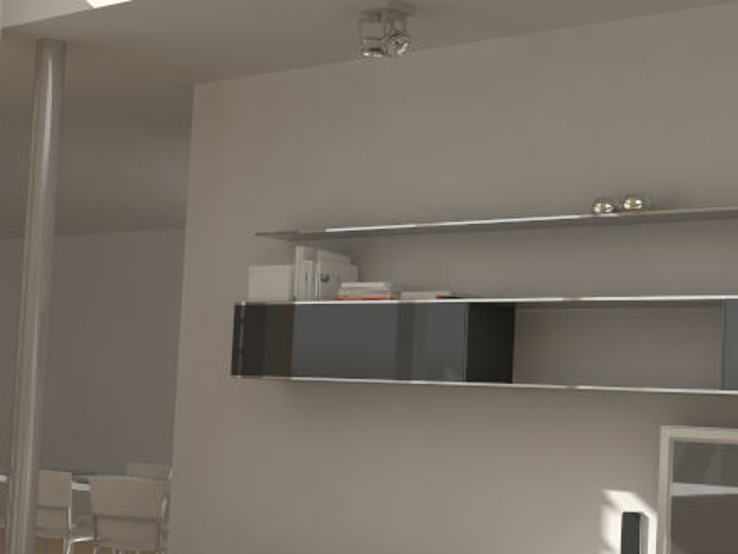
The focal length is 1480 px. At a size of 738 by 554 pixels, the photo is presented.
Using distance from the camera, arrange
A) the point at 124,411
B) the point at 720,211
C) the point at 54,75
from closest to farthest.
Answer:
1. the point at 720,211
2. the point at 54,75
3. the point at 124,411

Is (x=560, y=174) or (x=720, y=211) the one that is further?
(x=560, y=174)

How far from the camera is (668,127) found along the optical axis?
5.22 metres

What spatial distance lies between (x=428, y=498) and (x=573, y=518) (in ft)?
2.18

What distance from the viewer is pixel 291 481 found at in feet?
20.4

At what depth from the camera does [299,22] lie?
18.6 feet

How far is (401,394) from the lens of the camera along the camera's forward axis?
19.3 ft

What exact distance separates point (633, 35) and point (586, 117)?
0.34 metres

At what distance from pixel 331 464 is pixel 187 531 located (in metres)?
0.91

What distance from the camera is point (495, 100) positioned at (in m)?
5.72

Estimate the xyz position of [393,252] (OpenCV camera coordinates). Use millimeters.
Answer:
(98, -97, 5975)

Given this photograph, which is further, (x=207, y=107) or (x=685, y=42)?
(x=207, y=107)

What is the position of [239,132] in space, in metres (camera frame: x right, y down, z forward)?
(-0.58, -0.64, 6.62)

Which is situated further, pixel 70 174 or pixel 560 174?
pixel 70 174

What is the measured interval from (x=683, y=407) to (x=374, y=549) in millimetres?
1480

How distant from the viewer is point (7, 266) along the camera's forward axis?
13982mm

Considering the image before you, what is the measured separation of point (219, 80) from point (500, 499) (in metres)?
2.41

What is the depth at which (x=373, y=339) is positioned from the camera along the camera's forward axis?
5600 millimetres

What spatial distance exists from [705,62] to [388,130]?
1424mm

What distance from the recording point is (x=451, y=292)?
5436 mm

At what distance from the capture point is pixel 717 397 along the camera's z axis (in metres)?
4.99

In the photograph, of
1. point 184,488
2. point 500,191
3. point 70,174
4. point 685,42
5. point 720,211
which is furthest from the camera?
point 70,174

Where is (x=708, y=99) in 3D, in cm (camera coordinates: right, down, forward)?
(117, -61, 512)
